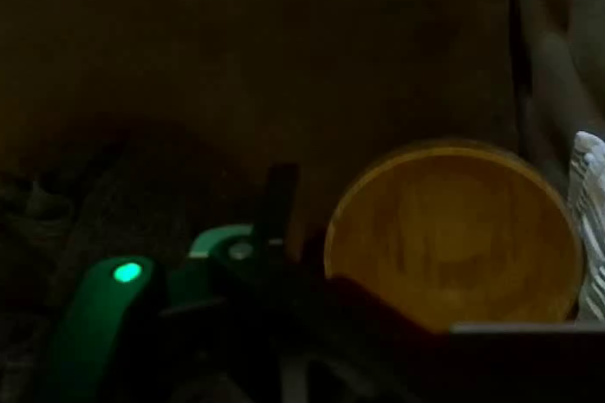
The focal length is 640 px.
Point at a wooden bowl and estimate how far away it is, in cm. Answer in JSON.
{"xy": [453, 237], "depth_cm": 80.4}
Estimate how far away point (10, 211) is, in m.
0.644
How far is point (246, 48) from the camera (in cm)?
73.2
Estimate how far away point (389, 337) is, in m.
0.086
